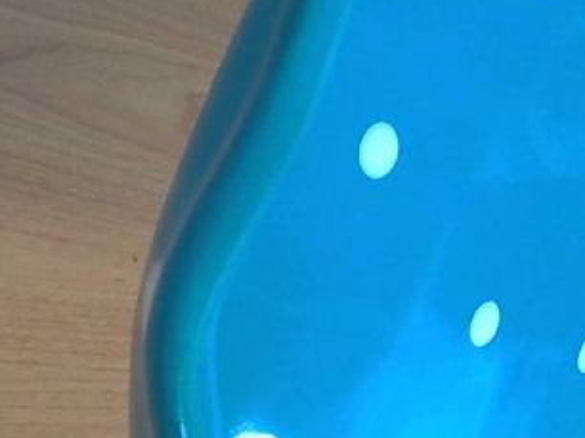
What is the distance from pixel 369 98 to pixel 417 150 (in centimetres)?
1.5

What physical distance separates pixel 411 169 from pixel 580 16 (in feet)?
0.156

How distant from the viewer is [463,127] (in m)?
0.136

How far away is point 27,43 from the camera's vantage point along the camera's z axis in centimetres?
30.6

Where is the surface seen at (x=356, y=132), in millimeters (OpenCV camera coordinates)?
(9, -13, 119)

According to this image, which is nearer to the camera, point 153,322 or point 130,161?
point 153,322

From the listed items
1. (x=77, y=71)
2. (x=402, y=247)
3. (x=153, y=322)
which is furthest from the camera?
(x=77, y=71)

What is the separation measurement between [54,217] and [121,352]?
0.064 metres

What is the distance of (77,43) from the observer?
32.6 cm

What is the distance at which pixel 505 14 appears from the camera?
0.451ft

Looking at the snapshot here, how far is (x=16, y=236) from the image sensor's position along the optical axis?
0.284m

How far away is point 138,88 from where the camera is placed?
347mm

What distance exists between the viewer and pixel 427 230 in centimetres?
13.4

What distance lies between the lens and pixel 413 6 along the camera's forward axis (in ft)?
0.402

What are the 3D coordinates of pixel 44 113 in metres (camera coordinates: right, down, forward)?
(-0.103, -0.044, 0.306)

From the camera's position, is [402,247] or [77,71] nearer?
[402,247]

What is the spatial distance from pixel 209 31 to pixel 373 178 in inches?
11.31

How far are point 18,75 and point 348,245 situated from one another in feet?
0.737

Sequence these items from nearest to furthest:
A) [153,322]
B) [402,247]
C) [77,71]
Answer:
[153,322] → [402,247] → [77,71]

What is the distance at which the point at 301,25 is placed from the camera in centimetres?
10.1

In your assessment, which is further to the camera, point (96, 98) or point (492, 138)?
point (96, 98)

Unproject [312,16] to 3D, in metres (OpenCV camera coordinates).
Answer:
(0.002, -0.026, 0.102)

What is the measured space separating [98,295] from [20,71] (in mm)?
98
